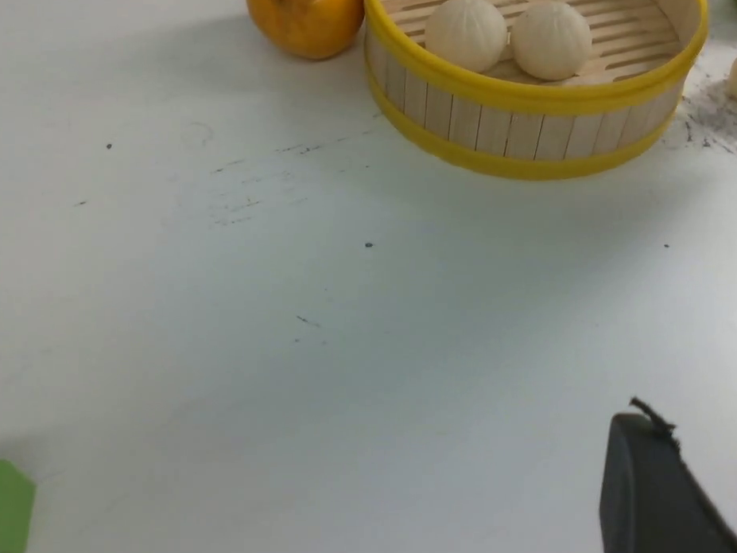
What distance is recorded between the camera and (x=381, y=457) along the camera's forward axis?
0.340 m

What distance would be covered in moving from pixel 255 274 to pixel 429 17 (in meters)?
0.193

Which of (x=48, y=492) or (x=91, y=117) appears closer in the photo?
(x=48, y=492)

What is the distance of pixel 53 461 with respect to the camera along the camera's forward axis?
345mm

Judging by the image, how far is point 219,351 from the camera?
1.236 feet

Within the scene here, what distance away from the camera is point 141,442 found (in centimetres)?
34.9

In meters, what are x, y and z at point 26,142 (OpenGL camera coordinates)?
(-0.210, 0.082, -0.466)

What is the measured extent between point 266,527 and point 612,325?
20.5 centimetres

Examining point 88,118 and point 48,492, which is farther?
point 88,118

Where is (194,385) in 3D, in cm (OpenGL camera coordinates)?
(-8.6, -5.4, -36.6)

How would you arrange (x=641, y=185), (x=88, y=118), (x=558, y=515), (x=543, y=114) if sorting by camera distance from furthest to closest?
(x=88, y=118)
(x=641, y=185)
(x=543, y=114)
(x=558, y=515)

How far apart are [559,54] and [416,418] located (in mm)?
238

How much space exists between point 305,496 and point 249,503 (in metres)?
0.025

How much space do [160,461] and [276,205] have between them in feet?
0.534

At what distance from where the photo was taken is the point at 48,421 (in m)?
0.357

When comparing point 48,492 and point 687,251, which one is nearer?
point 48,492

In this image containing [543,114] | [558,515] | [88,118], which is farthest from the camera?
[88,118]

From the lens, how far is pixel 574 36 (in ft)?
1.415

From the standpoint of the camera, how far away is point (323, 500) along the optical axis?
1.082ft

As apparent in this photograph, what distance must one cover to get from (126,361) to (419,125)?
0.218 meters

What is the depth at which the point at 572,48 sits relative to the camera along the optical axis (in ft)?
1.420

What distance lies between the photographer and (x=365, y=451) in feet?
1.125

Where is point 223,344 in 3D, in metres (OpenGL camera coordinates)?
(-0.075, -0.036, -0.379)
